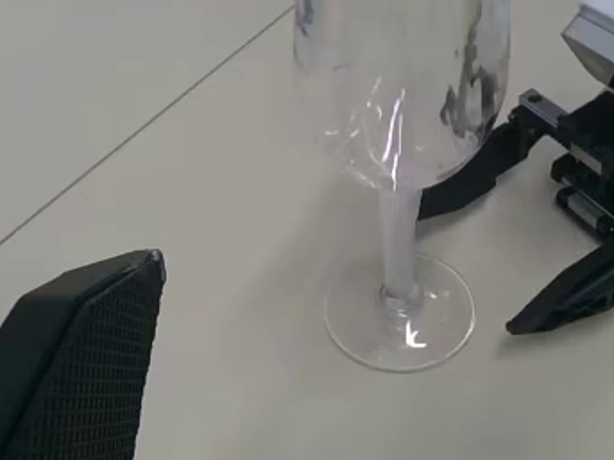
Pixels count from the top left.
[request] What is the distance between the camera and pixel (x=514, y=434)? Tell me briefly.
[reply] 26.1 centimetres or so.
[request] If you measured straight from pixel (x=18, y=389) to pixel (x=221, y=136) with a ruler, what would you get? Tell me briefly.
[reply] About 35.0 centimetres, straight-line.
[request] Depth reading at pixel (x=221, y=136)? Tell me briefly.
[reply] 40.8 centimetres or so.
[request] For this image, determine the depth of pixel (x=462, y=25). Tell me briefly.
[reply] 20.2 centimetres, roughly.
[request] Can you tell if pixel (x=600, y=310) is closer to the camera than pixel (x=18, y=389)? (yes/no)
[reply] No.
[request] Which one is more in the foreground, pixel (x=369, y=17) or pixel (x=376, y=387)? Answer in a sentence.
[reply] It's pixel (x=369, y=17).
